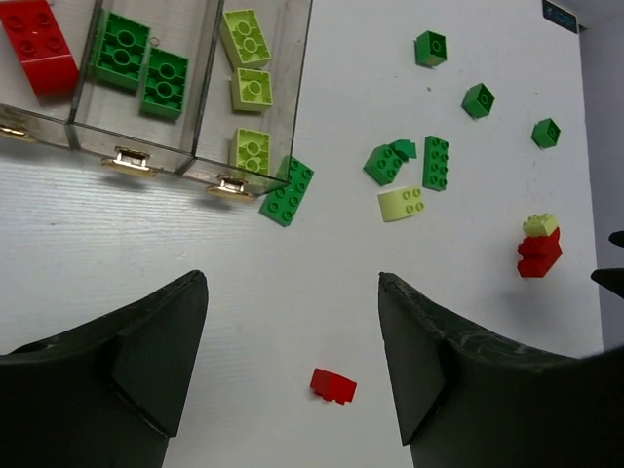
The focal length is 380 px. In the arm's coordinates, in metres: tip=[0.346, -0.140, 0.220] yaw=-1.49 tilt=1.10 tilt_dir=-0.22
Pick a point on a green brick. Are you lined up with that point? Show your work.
Green brick: at (280, 205)
Going straight down, the gripper lands at: (177, 283)
Offset right in the picture ≈ 0.089 m
Offset up in the picture ≈ 0.075 m
Picture right, in the arm's axes = (cos(yaw), sin(yaw)) = (cos(-1.49), sin(-1.49)) = (0.081, -0.997)
Picture up, in the arm's axes = (-sin(yaw), cos(yaw)) = (0.997, 0.081)
Move = offset right · picture right + offset up · picture up = 0.089 · (0.081, -0.997) + 0.075 · (0.997, 0.081) = (0.082, -0.083) m
Target = tip + move = (0.346, -0.140) + (0.082, -0.083) = (0.428, -0.223) m
Length of the move = √(0.082² + (-0.083)²) = 0.117 m
Lined up (within 0.02 m)? 0.117 ≥ 0.02, so no
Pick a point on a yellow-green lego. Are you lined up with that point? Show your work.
Yellow-green lego: at (400, 204)
Going straight down, the gripper lands at: (177, 283)
Offset right in the picture ≈ 0.231 m
Offset up in the picture ≈ 0.090 m
Picture right, in the arm's axes = (cos(yaw), sin(yaw)) = (cos(-1.49), sin(-1.49)) = (0.081, -0.997)
Picture up, in the arm's axes = (-sin(yaw), cos(yaw)) = (0.997, 0.081)
Move = offset right · picture right + offset up · picture up = 0.231 · (0.081, -0.997) + 0.090 · (0.997, 0.081) = (0.108, -0.223) m
Target = tip + move = (0.346, -0.140) + (0.108, -0.223) = (0.454, -0.363) m
Length of the move = √(0.108² + (-0.223)²) = 0.248 m
Lined up (within 0.02 m)? 0.248 ≥ 0.02, so no
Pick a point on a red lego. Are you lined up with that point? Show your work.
Red lego: at (332, 387)
Going straight down, the gripper lands at: (177, 283)
Offset right in the picture ≈ 0.139 m
Offset up in the picture ≈ -0.097 m
Picture right, in the arm's axes = (cos(yaw), sin(yaw)) = (cos(-1.49), sin(-1.49)) = (0.081, -0.997)
Picture up, in the arm's axes = (-sin(yaw), cos(yaw)) = (0.997, 0.081)
Move = offset right · picture right + offset up · picture up = 0.139 · (0.081, -0.997) + (-0.097) · (0.997, 0.081) = (-0.085, -0.146) m
Target = tip + move = (0.346, -0.140) + (-0.085, -0.146) = (0.261, -0.286) m
Length of the move = √((-0.085)² + (-0.146)²) = 0.169 m
Lined up (within 0.02 m)? 0.169 ≥ 0.02, so no
